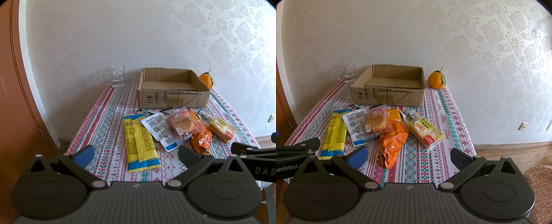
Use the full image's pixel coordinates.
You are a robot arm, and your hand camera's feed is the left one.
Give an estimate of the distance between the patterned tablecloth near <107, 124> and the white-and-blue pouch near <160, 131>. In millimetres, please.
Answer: 166
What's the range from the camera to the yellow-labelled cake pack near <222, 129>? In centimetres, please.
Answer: 29.7
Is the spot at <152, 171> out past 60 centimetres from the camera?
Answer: no
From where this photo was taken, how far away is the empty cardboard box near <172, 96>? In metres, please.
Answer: 0.404
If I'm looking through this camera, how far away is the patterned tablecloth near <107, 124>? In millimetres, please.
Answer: 389
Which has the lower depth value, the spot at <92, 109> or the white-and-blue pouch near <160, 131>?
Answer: white-and-blue pouch near <160, 131>
